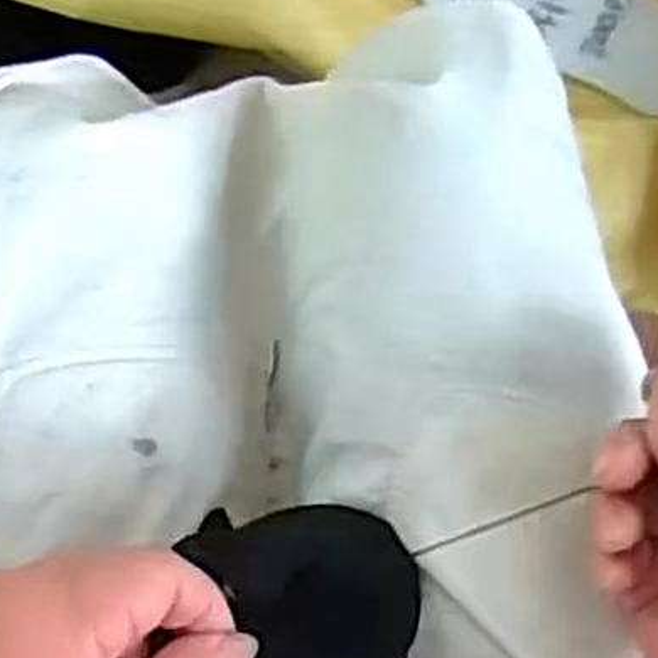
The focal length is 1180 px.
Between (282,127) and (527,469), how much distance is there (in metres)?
0.180

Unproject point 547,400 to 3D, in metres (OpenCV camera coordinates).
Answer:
(0.077, 0.025, 0.413)

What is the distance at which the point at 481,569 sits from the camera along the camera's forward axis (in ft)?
1.312

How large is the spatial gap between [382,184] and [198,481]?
131mm

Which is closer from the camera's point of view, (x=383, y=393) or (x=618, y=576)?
(x=618, y=576)

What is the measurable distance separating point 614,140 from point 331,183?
1.052ft

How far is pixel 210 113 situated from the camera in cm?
49.0

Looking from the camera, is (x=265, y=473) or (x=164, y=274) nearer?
(x=164, y=274)

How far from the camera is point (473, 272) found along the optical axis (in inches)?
16.49

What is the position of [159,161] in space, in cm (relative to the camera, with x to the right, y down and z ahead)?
(-6.5, -6.4, 46.7)

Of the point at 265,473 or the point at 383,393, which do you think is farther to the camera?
the point at 265,473

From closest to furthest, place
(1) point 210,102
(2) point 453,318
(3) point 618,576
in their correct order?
(3) point 618,576 → (2) point 453,318 → (1) point 210,102

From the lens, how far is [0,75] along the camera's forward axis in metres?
0.477

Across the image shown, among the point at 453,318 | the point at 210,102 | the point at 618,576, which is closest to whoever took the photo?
the point at 618,576

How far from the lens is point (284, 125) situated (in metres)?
0.492

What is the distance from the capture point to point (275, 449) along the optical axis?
1.651 feet

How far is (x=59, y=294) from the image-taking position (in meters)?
0.438

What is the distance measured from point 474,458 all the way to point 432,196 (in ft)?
0.313

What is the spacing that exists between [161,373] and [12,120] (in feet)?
0.357

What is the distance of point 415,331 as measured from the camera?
0.422 meters

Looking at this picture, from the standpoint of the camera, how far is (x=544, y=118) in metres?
0.467

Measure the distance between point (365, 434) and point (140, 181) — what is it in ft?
0.428

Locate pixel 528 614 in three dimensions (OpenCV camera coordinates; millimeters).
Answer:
(69, 98, 398)
